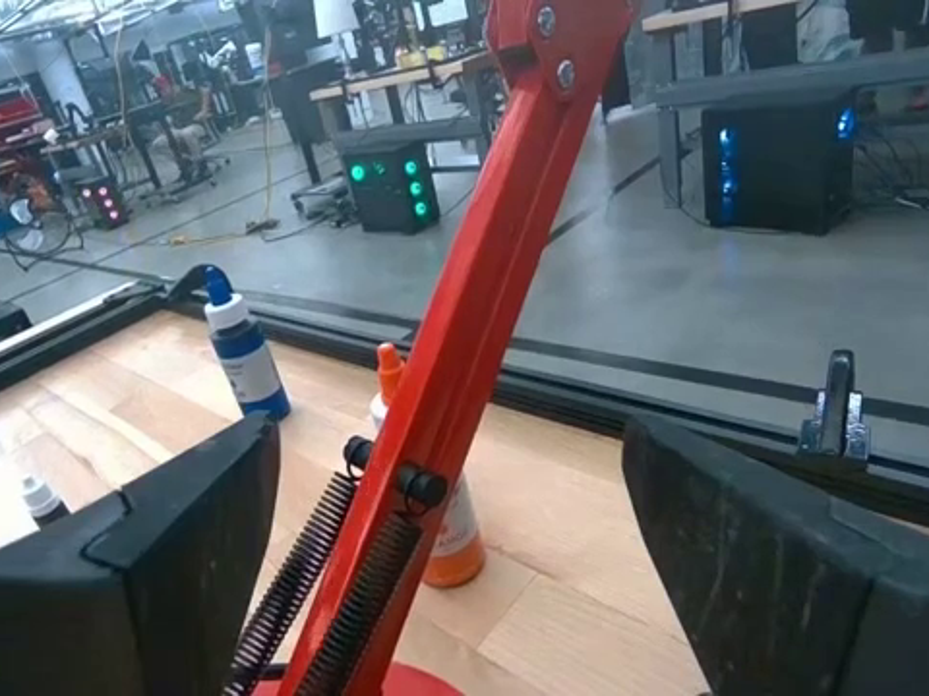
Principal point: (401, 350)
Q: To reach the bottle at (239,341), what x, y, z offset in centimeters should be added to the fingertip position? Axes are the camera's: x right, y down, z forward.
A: (-12.0, -2.3, 32.0)
